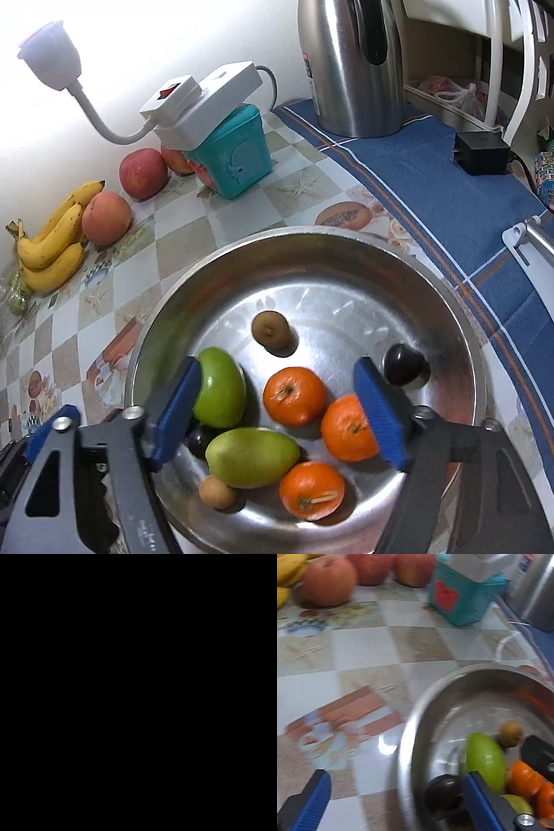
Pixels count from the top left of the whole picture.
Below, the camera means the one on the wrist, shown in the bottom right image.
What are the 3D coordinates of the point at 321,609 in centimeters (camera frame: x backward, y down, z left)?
(-27.3, -11.2, 12.1)

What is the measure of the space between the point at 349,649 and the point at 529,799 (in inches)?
9.39

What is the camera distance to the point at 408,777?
0.490 ft

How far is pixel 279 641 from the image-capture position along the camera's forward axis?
22.5 cm

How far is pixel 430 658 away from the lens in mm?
260

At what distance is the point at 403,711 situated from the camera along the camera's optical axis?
214 millimetres

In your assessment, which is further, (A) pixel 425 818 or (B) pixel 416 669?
(B) pixel 416 669

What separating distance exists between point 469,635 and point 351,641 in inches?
6.23

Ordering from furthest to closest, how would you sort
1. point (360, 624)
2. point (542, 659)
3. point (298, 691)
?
point (542, 659) > point (360, 624) > point (298, 691)

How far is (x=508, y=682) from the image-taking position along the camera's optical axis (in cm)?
24.1

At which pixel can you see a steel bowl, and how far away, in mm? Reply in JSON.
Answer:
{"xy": [421, 710], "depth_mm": 182}

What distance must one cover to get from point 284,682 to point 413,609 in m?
0.199

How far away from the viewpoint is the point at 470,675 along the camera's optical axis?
0.219 meters

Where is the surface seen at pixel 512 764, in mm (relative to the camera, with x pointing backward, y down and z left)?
(-211, 70, -99)

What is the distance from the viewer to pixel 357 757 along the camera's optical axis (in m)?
0.179

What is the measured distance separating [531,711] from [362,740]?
0.192 m

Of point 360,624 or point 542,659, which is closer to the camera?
point 360,624

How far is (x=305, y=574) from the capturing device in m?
0.243
